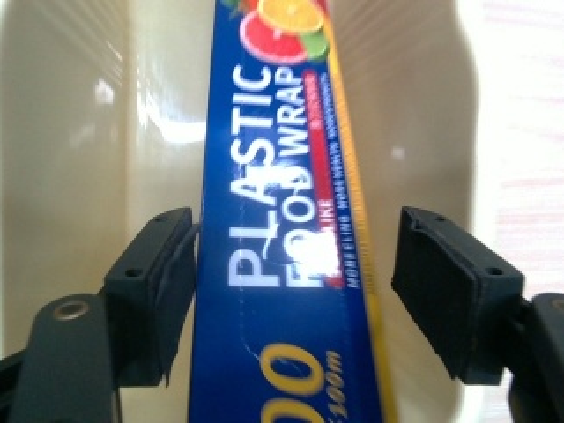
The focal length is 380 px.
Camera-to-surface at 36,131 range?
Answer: 126 millimeters or so.
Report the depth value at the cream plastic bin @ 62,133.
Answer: That's 147 millimeters.
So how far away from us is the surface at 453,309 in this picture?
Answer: Its depth is about 80 millimeters.
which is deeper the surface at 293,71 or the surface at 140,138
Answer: The surface at 140,138.
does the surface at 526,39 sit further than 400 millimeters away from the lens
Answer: no
